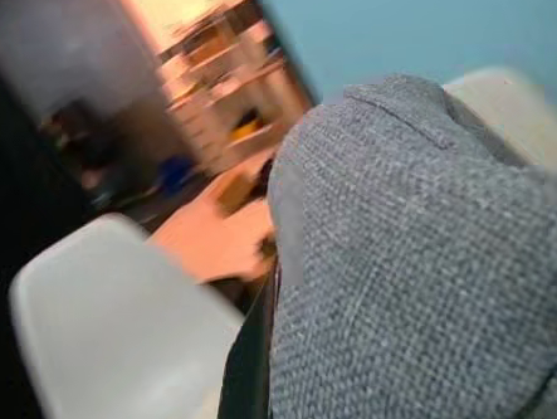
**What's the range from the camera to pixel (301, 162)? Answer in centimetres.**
Around 8.0 centimetres

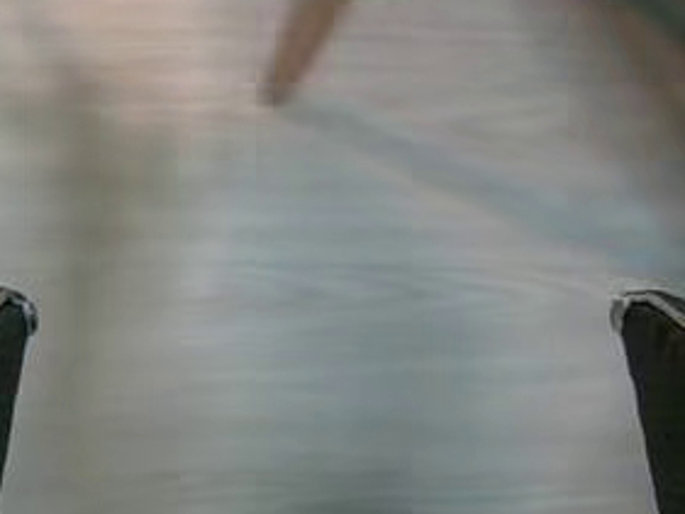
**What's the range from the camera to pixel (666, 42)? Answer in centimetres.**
Around 89.2 centimetres

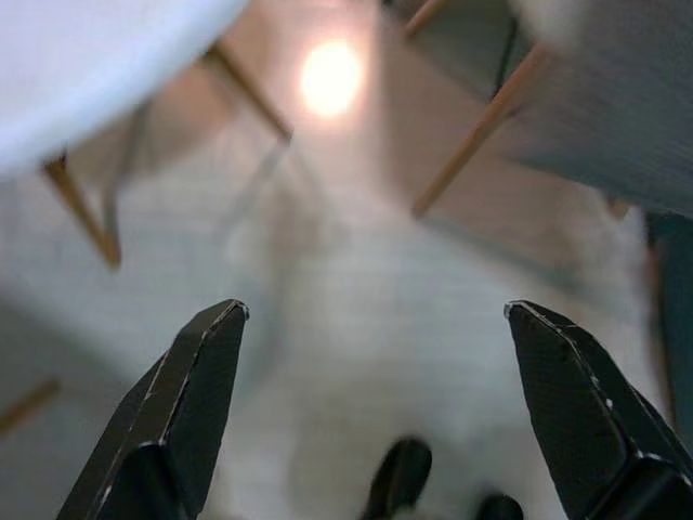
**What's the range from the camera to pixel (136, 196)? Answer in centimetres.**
Around 80.2 centimetres

